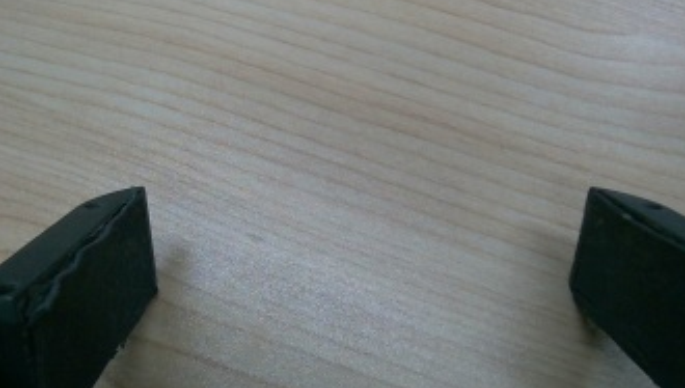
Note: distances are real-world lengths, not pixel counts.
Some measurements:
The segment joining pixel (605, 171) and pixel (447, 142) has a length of 1.5 inches.
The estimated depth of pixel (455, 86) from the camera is 4.7 inches.
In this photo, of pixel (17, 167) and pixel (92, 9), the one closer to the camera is pixel (17, 167).
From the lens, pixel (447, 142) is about 4.5 inches away.
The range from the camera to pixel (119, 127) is 4.4 inches.
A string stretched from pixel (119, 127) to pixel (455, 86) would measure 3.5 inches.
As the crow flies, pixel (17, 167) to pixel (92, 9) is 2.1 inches.
